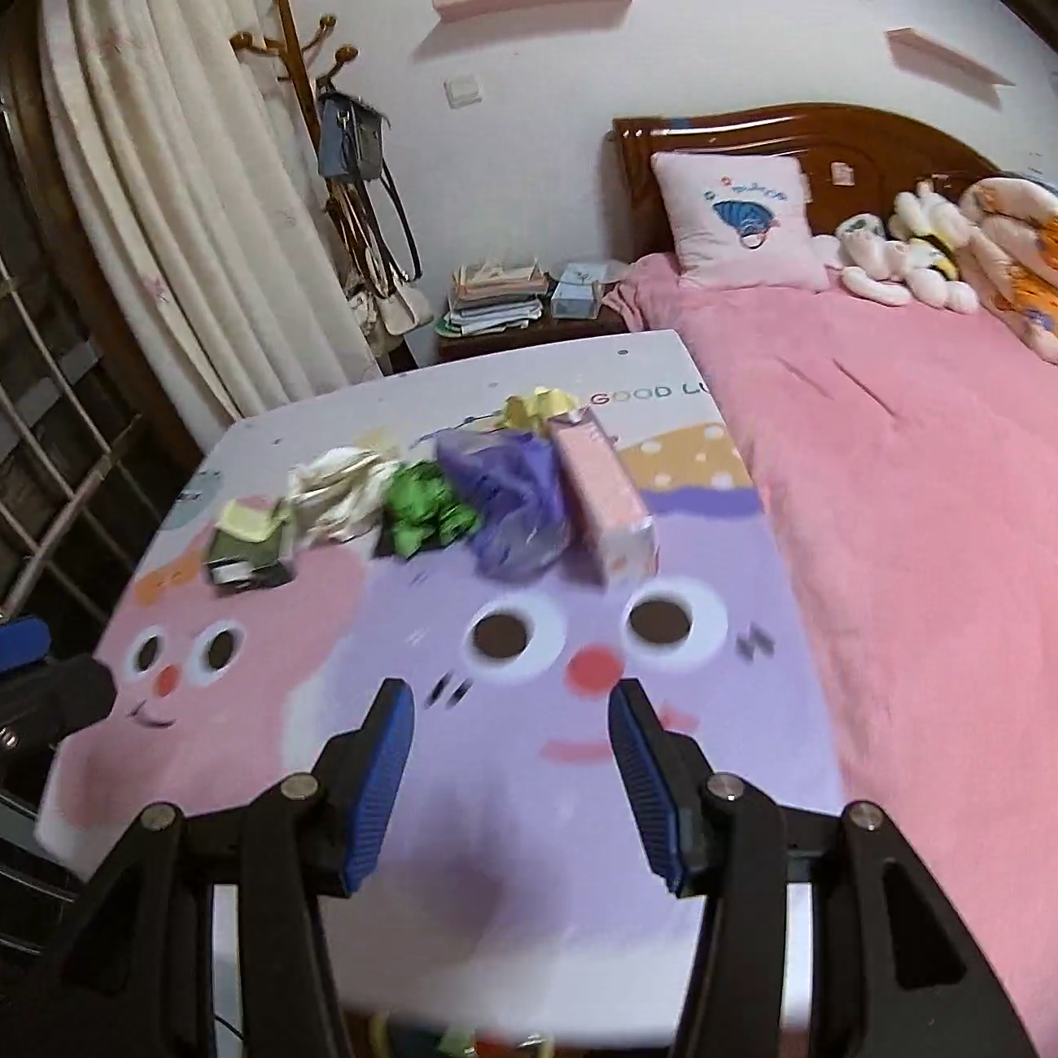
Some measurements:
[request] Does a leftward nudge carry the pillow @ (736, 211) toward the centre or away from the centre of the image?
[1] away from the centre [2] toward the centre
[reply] 2
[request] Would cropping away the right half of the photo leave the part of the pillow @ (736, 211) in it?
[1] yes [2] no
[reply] 2
